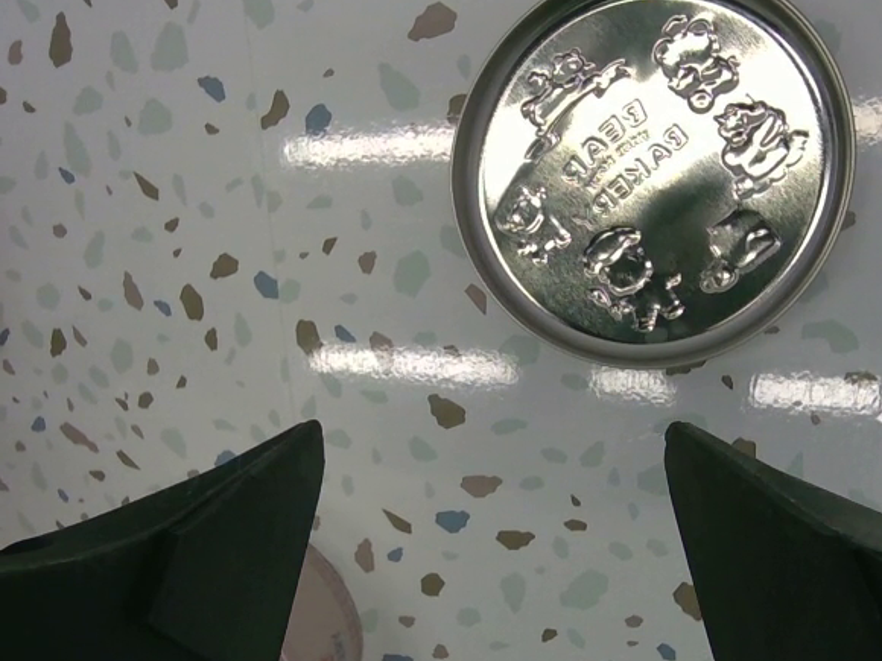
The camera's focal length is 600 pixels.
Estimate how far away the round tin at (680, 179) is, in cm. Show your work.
True size ≈ 14.1 cm
Endpoints: (452, 179), (852, 179)
Size in the image = 852 − 452 = 400 px
Distance from the camera = focal length × true size / size in the image = 600 × 14.1 / 400 = 21.1 cm
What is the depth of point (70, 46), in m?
0.287
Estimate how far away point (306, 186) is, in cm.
26.8
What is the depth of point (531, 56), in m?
0.218
